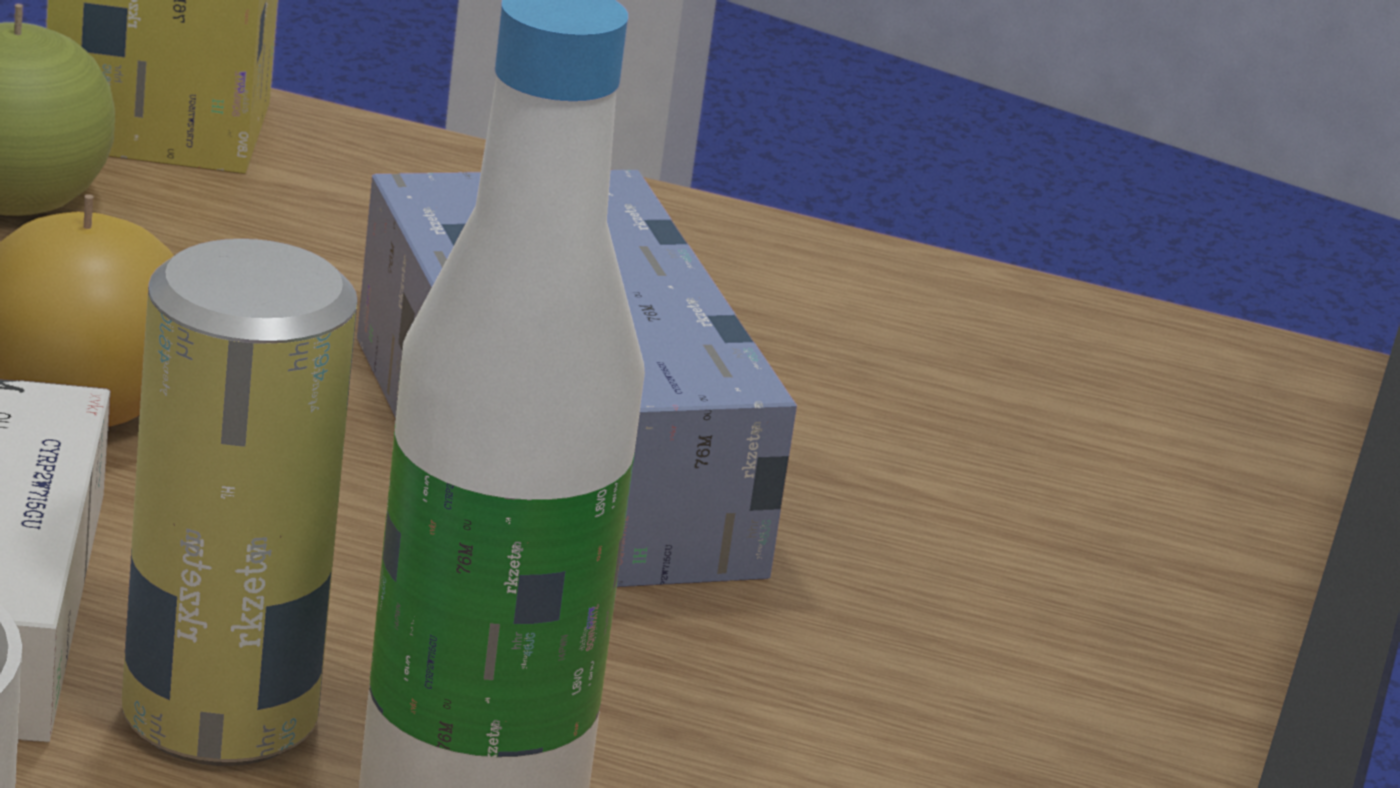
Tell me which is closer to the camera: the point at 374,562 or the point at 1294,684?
the point at 1294,684

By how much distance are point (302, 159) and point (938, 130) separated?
2.493 meters

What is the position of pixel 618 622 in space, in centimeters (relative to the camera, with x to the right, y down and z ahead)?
(-2.4, 6.6, 109.4)

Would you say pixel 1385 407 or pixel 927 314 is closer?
pixel 1385 407

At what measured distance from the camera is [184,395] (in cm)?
95.1

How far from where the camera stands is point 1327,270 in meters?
3.622

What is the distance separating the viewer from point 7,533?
1023 mm

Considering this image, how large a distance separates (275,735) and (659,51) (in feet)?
6.092

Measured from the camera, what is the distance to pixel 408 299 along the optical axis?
116.4 centimetres

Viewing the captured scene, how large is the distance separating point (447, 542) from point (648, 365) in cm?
19.4

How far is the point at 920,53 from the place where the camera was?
155.63 inches

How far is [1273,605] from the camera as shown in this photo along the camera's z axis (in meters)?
1.151

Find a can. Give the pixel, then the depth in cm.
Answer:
(236,499), 96.1 cm

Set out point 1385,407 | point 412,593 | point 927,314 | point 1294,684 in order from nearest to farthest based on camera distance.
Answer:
point 1294,684
point 412,593
point 1385,407
point 927,314

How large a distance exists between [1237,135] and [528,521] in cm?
296.0

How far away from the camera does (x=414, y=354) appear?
91.9cm

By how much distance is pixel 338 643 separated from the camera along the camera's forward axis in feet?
3.493

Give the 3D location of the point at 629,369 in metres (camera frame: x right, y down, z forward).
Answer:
(-0.017, -0.006, 0.921)
